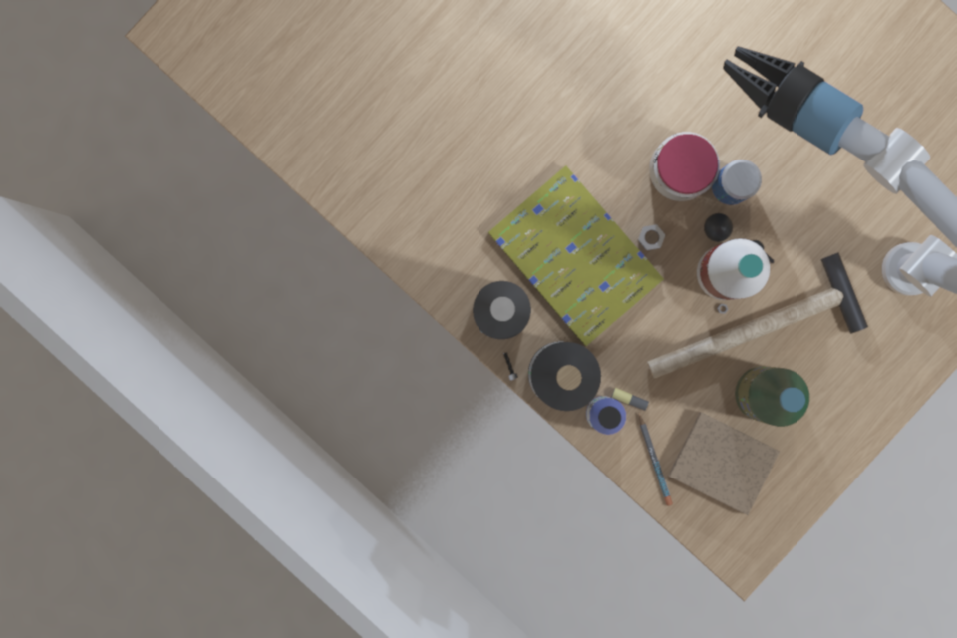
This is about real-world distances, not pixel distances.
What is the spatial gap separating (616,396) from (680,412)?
9.2 centimetres

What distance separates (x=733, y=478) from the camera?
305.1cm

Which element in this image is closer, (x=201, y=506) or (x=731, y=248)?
(x=731, y=248)

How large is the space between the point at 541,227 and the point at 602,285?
0.376 ft

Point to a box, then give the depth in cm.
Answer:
(724, 463), 305.1 cm

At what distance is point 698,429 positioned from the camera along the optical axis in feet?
10.012

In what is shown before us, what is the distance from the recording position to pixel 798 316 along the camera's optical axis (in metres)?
3.054

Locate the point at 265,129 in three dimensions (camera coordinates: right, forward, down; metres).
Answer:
(-0.293, 3.079, -0.261)

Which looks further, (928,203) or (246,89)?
(246,89)

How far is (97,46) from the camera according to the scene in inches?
149.50

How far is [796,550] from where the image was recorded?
12.439 feet

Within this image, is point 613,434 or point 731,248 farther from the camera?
point 613,434

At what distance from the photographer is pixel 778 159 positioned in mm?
3079

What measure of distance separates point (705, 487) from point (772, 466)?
9.6 cm

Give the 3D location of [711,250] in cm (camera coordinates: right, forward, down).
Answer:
(31.2, 299.8, -9.1)

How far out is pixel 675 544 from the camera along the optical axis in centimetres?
379.1

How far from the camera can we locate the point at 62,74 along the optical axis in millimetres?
3797

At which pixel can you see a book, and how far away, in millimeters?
[575,255], 3061 millimeters

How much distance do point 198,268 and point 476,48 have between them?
0.902 meters
